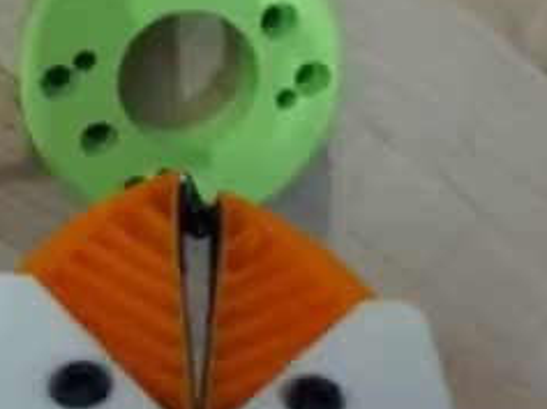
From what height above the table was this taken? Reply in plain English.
The lens's height over the table is 0.234 metres.

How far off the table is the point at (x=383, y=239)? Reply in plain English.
The point at (x=383, y=239) is 0.000 metres above the table.

